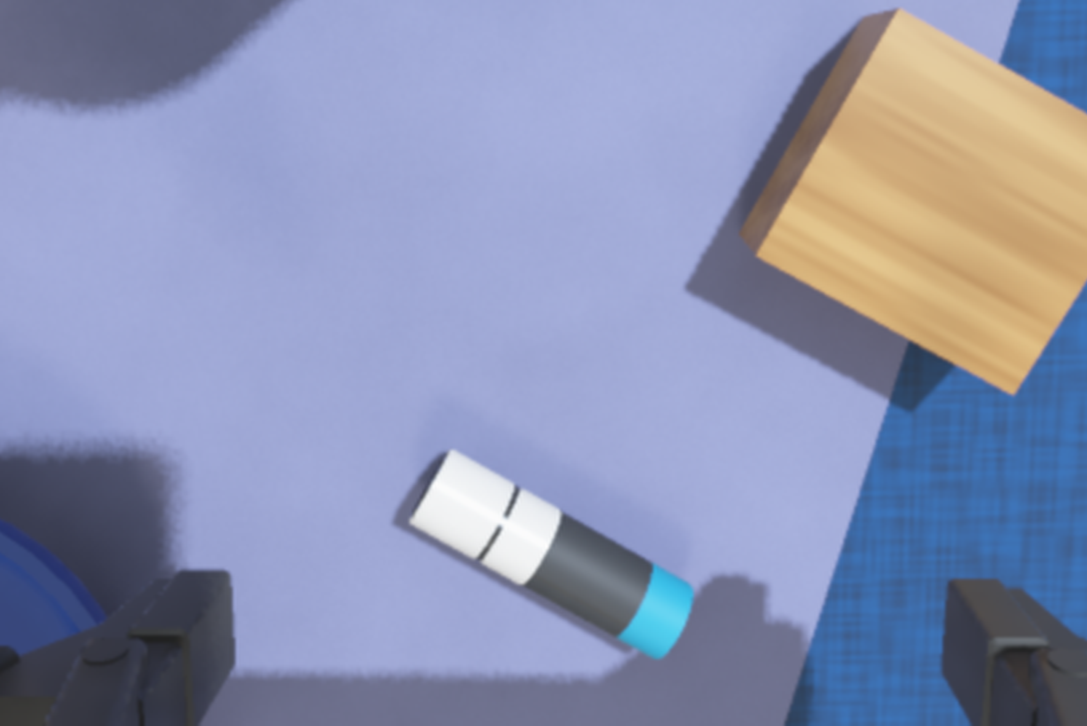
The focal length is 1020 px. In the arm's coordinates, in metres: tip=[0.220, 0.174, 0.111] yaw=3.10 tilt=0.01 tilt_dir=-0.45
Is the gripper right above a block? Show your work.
Block: at (946, 196)
Where the gripper would land: (594, 461)
Offset right in the picture ≈ 0.053 m
Offset up in the picture ≈ 0.052 m
Picture right, in the arm's axes = (cos(yaw), sin(yaw)) = (cos(3.10), sin(3.10)) = (-0.999, 0.042)
Picture up, in the arm's axes = (-sin(yaw), cos(yaw)) = (-0.042, -0.999)
Move = offset right × picture right + offset up × picture up = 0.053 × (-0.999, 0.042) + 0.052 × (-0.042, -0.999) = (-0.055, -0.050) m
New position = tip + move = (0.220, 0.174) + (-0.055, -0.050) = (0.165, 0.124) m
Length of the move = √((-0.055)² + (-0.050)²) = 0.074 m
Lined up (within 0.02 m)? 0.074 ≥ 0.02, so no
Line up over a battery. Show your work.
Battery: at (552, 555)
Where the gripper would land: (594, 461)
Offset right in the picture ≈ -0.007 m
Offset up in the picture ≈ -0.011 m
Picture right, in the arm's axes = (cos(yaw), sin(yaw)) = (cos(3.10), sin(3.10)) = (-0.999, 0.042)
Picture up, in the arm's axes = (-sin(yaw), cos(yaw)) = (-0.042, -0.999)
Move = offset right × picture right + offset up × picture up = -0.007 × (-0.999, 0.042) + (-0.011) × (-0.042, -0.999) = (0.007, 0.011) m
New position = tip + move = (0.220, 0.174) + (0.007, 0.011) = (0.227, 0.185) m
Length of the move = √(0.007² + 0.011²) = 0.013 m
Lined up already (within 0.02 m)? 0.013 < 0.02, so yes
